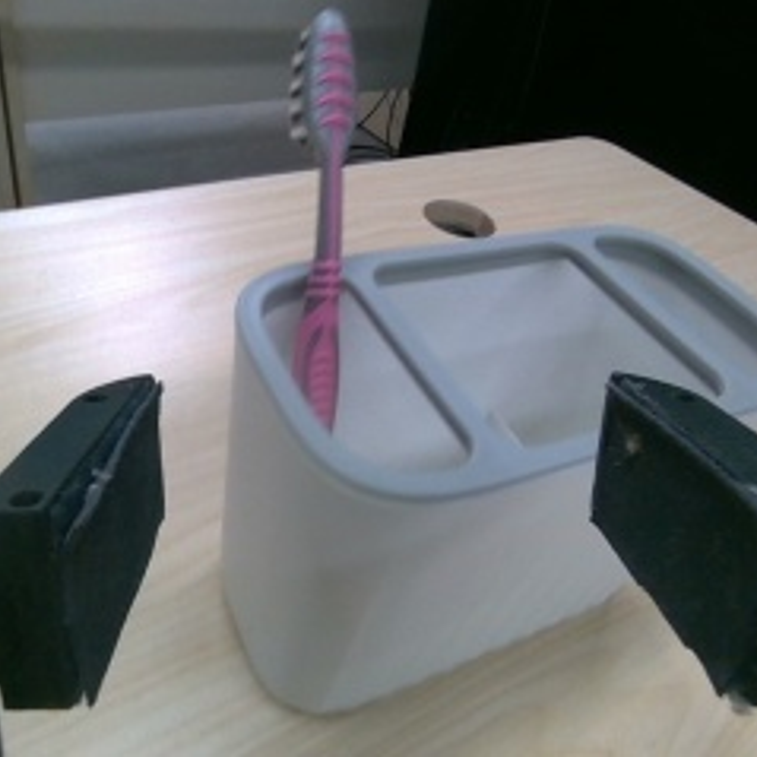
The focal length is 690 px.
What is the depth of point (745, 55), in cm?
107.7
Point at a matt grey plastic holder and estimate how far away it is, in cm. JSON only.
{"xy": [419, 549], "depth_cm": 14.1}
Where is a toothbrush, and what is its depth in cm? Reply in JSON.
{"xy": [324, 58], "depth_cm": 16.0}
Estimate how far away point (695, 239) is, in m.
0.496
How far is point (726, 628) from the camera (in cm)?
7.3
